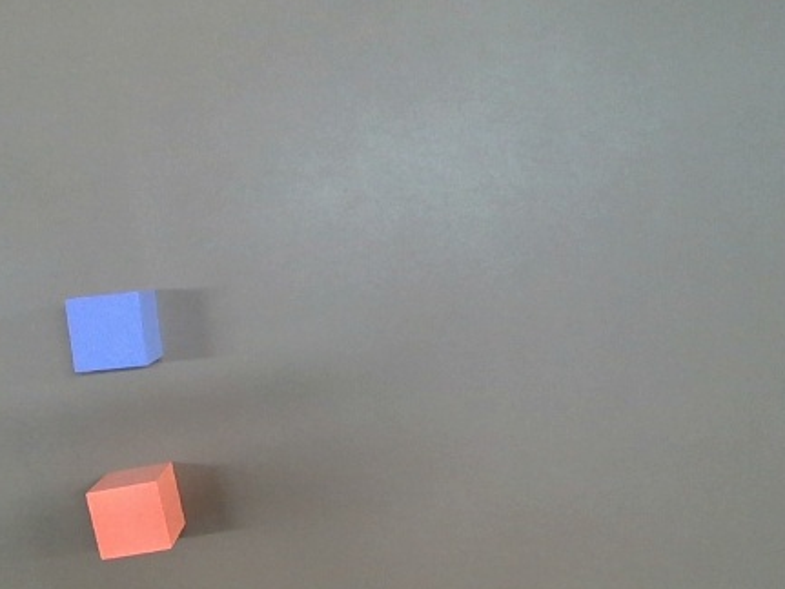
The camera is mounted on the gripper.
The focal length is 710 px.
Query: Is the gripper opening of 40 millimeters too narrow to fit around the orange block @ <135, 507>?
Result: Yes.
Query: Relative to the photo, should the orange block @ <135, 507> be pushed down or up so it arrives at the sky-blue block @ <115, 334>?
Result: Up.
